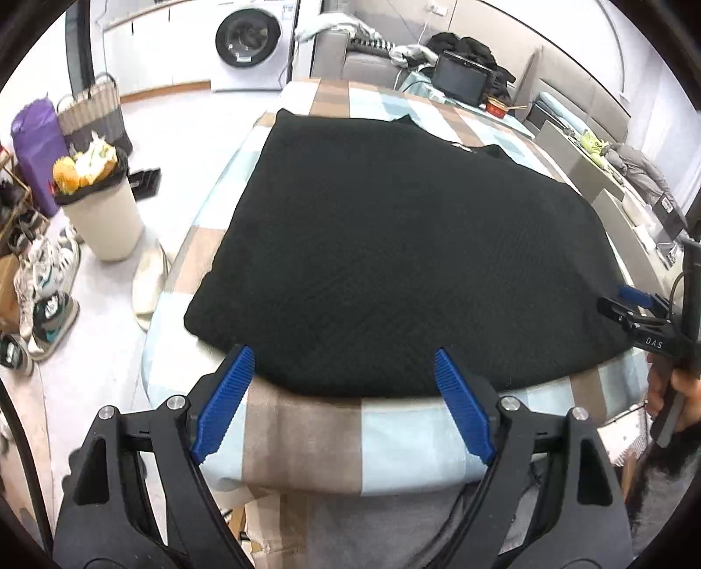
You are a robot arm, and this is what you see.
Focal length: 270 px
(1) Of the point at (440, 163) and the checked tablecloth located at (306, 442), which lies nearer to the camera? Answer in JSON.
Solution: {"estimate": "checked tablecloth located at (306, 442)"}
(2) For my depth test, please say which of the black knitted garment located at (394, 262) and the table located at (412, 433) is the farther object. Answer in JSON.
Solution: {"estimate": "black knitted garment"}
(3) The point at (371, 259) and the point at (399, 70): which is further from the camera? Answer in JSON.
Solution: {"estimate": "point at (399, 70)"}
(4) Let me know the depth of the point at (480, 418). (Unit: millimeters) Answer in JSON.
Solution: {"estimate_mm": 66}
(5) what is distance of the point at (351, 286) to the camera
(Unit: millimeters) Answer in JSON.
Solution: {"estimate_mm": 187}
